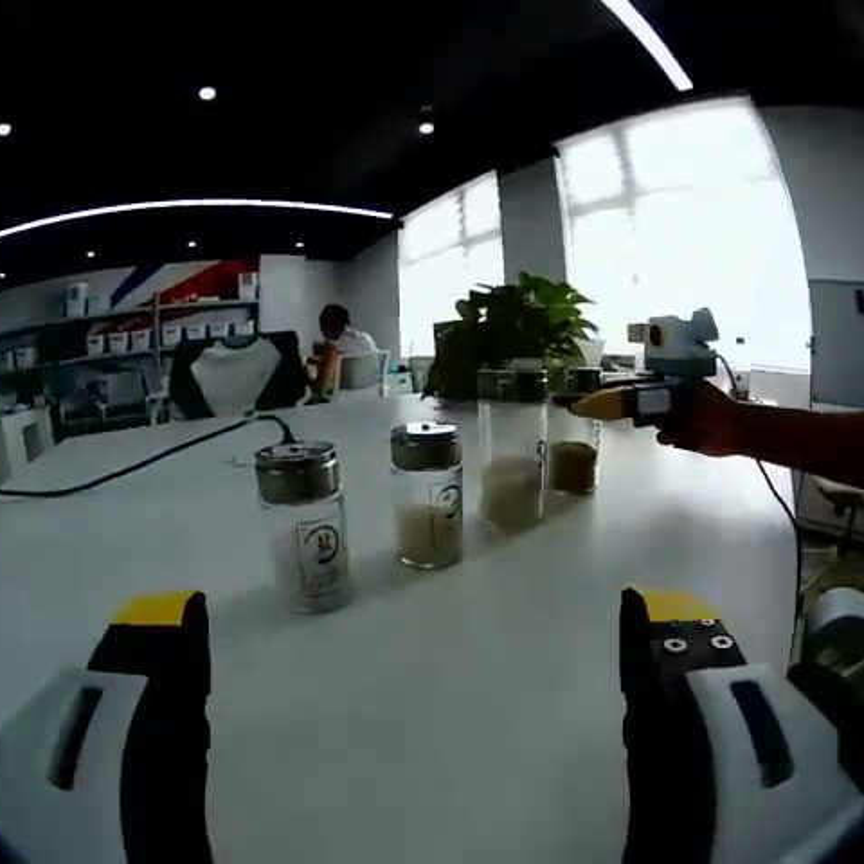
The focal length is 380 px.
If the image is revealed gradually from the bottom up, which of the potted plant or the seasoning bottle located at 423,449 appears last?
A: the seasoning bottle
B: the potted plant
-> B: the potted plant
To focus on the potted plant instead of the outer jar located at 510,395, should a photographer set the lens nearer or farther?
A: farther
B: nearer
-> A: farther
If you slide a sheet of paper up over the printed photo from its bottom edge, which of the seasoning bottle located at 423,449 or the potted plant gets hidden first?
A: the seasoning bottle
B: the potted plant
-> A: the seasoning bottle
